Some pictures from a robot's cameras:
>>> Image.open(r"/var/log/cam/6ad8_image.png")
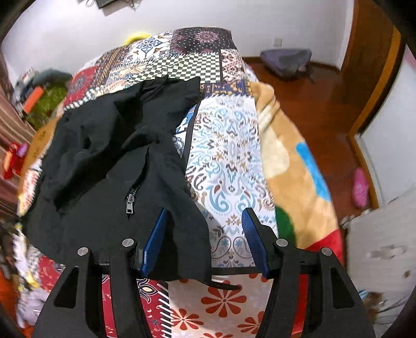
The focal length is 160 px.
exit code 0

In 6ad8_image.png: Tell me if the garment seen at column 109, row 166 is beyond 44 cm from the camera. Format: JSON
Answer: {"value": false}
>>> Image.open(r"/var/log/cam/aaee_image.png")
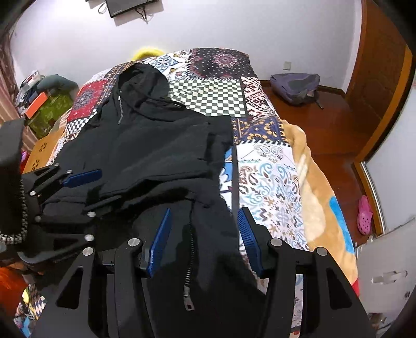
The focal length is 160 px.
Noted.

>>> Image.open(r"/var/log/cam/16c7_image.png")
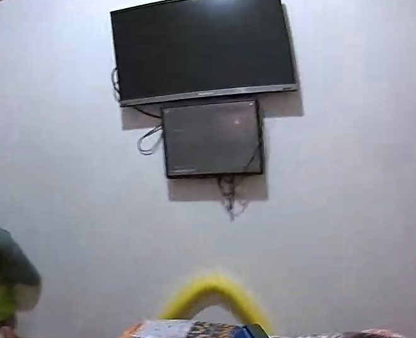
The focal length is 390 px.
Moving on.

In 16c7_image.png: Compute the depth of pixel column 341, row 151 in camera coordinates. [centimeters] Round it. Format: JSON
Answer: {"value_cm": 147}
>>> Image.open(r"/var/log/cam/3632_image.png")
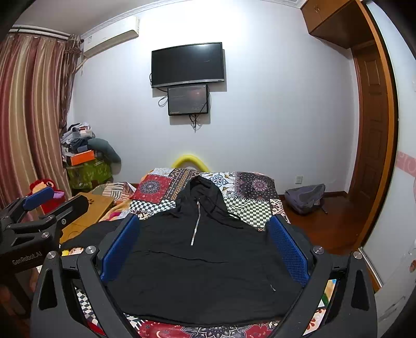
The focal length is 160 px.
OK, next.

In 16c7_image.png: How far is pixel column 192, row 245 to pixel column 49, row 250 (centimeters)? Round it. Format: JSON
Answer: {"value_cm": 68}
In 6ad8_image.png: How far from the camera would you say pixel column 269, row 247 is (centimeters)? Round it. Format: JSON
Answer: {"value_cm": 7}
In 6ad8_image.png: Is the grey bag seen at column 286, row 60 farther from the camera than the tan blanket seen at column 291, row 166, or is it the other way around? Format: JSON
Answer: {"value": "grey bag"}
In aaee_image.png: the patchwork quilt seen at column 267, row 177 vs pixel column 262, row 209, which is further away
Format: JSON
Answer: {"value": "patchwork quilt seen at column 267, row 177"}
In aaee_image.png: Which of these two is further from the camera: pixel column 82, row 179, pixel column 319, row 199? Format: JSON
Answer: {"value": "pixel column 319, row 199"}
